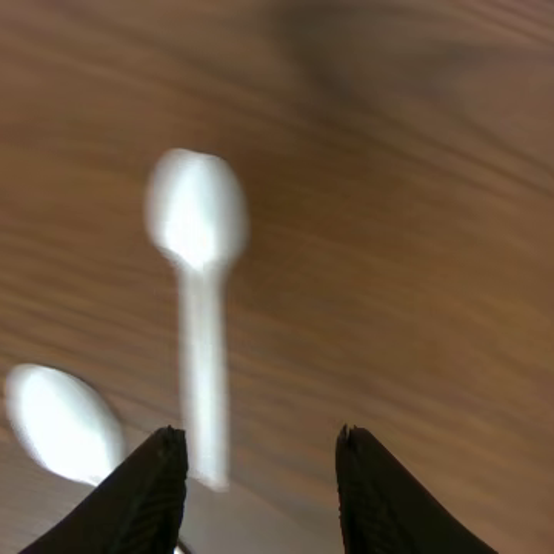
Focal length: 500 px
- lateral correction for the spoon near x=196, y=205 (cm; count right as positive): -3.1
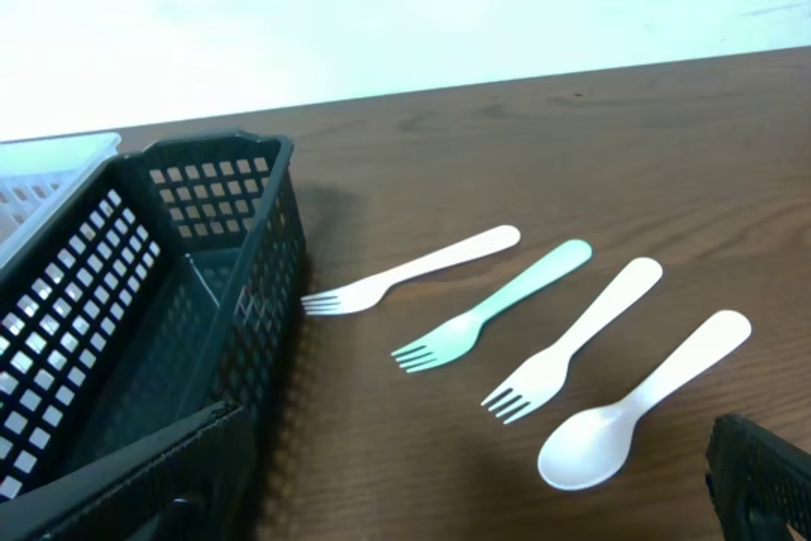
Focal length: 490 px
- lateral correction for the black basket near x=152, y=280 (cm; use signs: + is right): -22.8
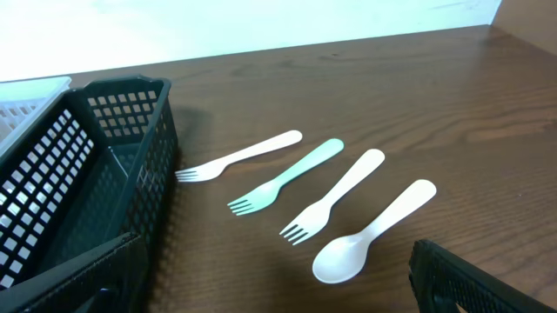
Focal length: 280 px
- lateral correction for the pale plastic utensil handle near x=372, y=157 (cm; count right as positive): 11.0
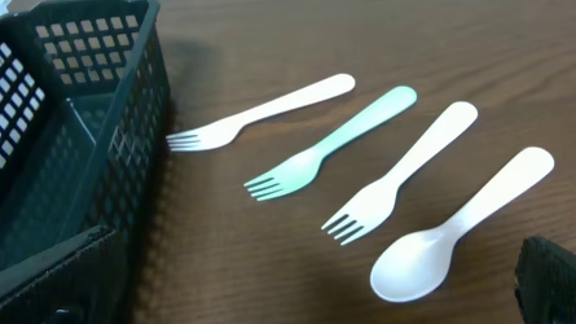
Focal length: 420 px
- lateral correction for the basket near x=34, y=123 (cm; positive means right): -22.9
